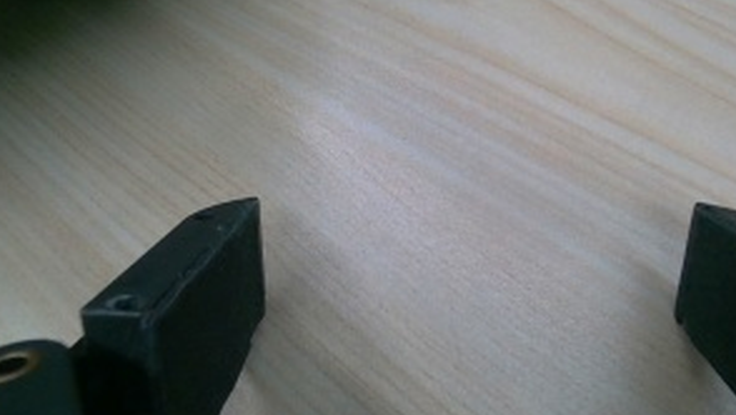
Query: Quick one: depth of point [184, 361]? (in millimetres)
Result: 67 millimetres
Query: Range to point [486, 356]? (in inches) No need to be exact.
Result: 4 inches
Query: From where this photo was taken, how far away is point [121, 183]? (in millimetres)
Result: 121 millimetres
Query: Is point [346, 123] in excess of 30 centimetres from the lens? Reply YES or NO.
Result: NO
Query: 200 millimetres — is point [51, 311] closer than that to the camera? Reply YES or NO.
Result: YES
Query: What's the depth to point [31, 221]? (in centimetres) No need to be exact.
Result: 12 centimetres
